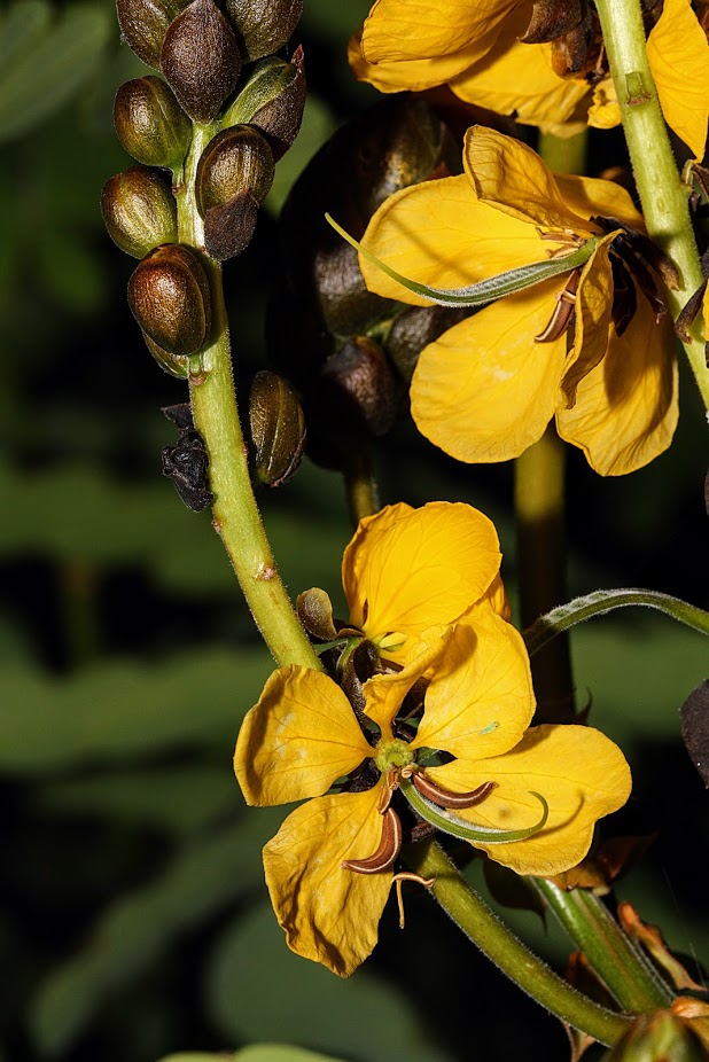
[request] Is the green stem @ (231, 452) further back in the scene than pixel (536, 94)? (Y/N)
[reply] N
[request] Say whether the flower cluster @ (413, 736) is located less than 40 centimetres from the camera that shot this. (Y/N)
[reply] Y
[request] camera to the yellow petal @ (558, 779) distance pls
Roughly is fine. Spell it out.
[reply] twenty centimetres
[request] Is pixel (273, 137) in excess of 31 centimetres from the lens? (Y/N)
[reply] N
